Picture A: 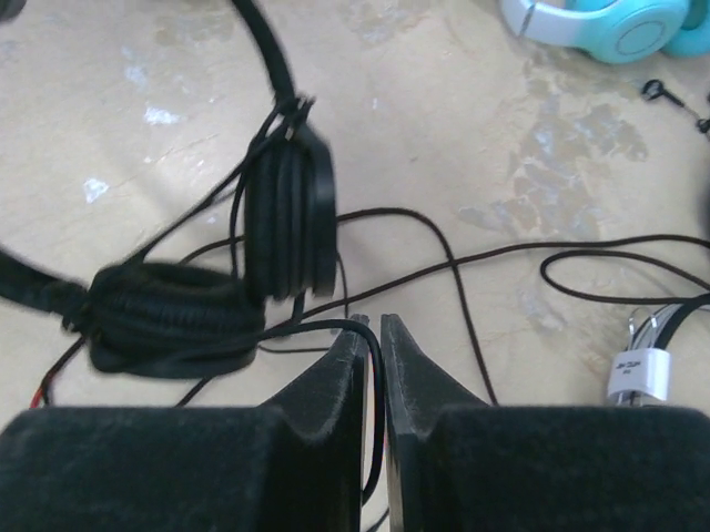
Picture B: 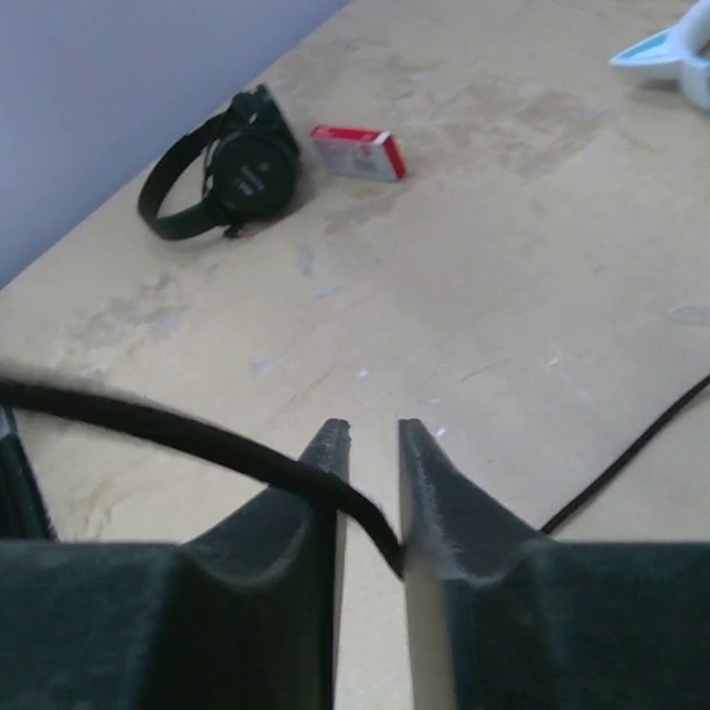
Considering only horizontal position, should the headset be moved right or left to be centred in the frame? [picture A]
left
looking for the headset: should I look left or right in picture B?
left
